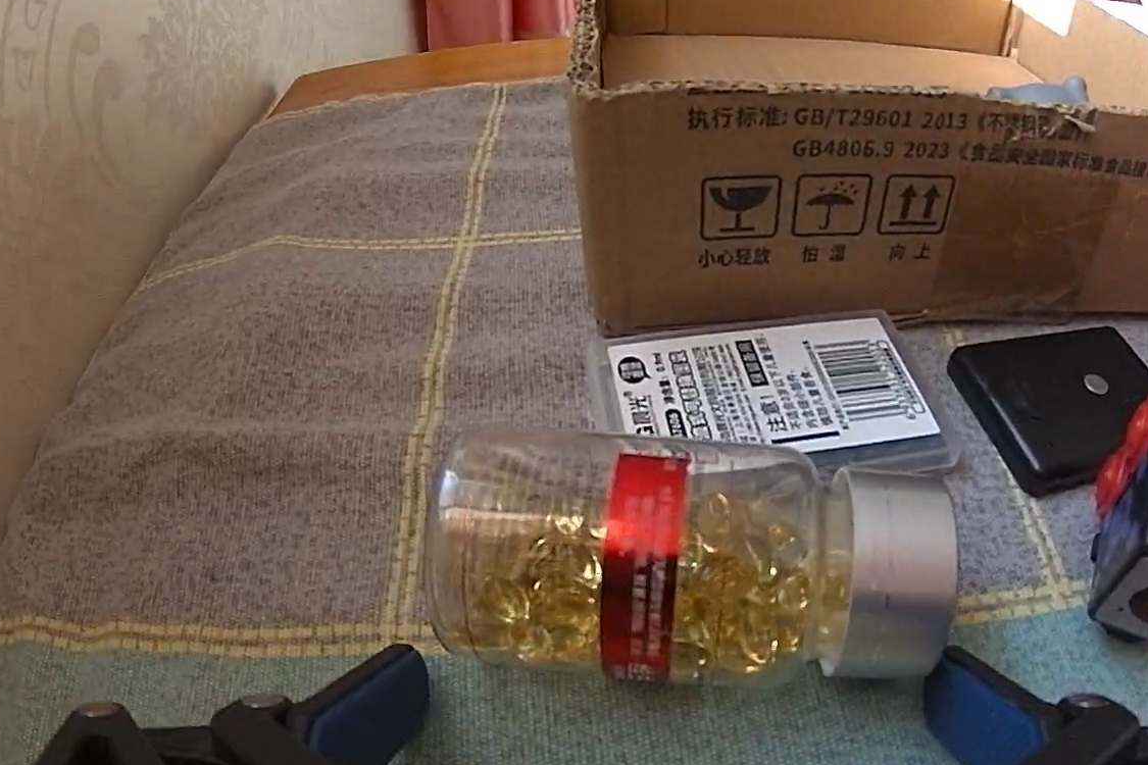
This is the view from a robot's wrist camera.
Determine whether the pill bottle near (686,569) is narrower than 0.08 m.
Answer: Yep
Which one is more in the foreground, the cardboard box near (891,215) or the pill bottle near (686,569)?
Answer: The pill bottle.
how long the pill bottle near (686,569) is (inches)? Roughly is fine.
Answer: 4 in or so.
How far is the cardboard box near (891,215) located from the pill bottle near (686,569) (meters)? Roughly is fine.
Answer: Approximately 0.12 m.
